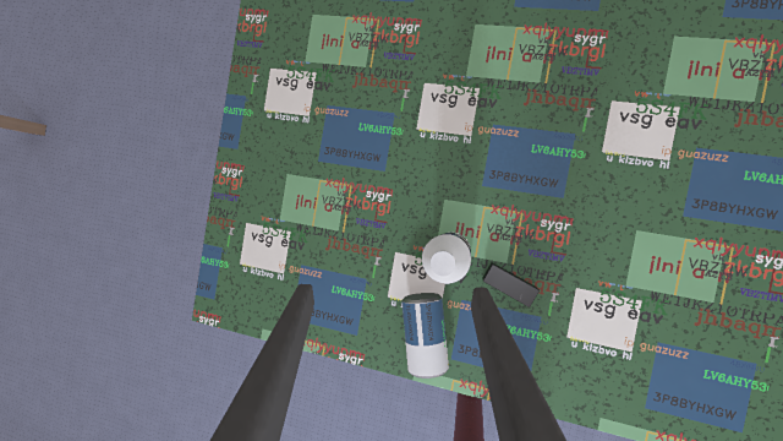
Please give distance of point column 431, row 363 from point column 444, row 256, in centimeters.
21.6
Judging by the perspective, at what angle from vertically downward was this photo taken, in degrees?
12
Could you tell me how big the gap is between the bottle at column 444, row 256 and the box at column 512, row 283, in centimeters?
3.2
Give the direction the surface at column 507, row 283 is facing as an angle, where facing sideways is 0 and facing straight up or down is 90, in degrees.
90
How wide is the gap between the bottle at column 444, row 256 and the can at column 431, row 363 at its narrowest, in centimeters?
3.8
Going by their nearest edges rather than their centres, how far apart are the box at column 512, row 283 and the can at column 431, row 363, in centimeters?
7.0
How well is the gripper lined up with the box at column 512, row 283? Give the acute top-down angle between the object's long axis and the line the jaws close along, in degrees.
28
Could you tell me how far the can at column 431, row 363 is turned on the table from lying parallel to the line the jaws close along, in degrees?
83
